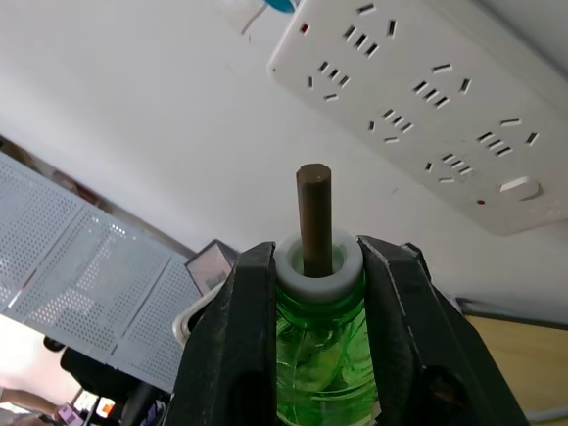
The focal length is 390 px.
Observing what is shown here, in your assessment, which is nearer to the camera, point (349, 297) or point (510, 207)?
point (349, 297)

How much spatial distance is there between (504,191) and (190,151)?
15.85 inches

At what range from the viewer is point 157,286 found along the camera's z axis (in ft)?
4.422

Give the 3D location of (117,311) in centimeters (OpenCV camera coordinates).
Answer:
(-56.3, 33.5, 129.8)

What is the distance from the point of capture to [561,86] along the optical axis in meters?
0.154

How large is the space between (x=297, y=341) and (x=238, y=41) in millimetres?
229

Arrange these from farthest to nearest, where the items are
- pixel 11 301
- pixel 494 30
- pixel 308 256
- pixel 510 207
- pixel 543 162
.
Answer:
pixel 11 301
pixel 510 207
pixel 543 162
pixel 494 30
pixel 308 256

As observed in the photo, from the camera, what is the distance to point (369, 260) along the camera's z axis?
0.292 ft

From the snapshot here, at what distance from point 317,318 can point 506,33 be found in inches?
5.35

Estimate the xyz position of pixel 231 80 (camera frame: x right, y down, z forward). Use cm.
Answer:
(-4.3, -10.8, 31.6)

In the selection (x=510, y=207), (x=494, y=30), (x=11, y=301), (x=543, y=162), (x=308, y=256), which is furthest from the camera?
(x=11, y=301)

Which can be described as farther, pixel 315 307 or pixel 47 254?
pixel 47 254

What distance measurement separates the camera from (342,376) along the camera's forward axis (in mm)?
99

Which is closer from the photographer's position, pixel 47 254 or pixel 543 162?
pixel 543 162

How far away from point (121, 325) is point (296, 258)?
4.521 ft

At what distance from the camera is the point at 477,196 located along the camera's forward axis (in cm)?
22.1

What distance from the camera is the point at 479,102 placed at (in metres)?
0.167

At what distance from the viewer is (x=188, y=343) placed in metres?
0.067

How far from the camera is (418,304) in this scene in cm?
6.9

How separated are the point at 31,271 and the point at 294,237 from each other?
4.592ft

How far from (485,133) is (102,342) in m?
1.382

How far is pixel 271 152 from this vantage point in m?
0.394

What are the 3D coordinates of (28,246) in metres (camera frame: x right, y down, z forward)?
(-0.818, 0.107, 1.226)
